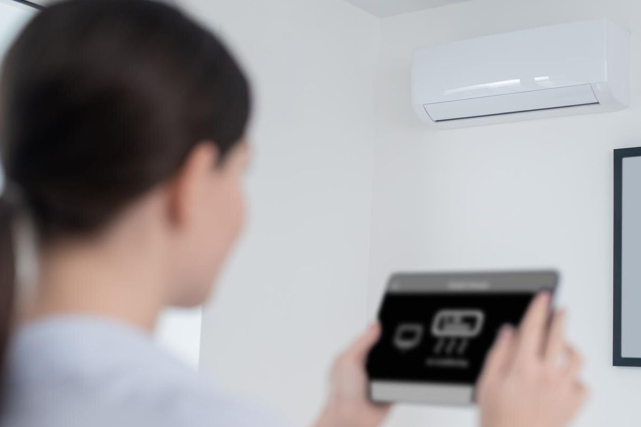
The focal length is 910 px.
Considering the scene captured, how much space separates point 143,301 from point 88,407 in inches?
4.2

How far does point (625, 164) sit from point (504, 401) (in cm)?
232

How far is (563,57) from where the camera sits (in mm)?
2832

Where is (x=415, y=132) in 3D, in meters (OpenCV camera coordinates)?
(0.36, -0.30, 3.45)

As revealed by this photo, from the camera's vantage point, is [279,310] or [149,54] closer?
[149,54]

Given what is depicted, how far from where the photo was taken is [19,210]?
0.67m

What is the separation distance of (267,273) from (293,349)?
291mm

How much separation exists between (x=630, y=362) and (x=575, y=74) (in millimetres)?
910

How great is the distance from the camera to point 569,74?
9.23ft

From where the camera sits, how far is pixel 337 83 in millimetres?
3413

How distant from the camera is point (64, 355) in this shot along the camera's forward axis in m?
0.60

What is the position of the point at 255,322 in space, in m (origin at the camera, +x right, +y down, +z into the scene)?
(-0.21, 0.36, 3.01)

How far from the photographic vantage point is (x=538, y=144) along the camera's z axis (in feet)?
10.2

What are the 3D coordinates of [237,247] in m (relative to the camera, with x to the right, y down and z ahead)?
(-0.26, 0.11, 2.91)

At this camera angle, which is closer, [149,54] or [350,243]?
[149,54]

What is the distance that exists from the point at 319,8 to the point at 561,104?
0.96 m

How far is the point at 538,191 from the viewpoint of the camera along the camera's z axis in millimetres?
3092

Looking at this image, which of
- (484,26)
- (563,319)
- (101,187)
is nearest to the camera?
(101,187)

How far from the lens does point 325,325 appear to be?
3301 millimetres

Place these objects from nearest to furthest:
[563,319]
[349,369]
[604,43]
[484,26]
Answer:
[563,319] < [349,369] < [604,43] < [484,26]

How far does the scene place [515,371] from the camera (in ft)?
2.39

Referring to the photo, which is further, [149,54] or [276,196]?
[276,196]

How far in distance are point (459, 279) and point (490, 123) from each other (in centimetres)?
238
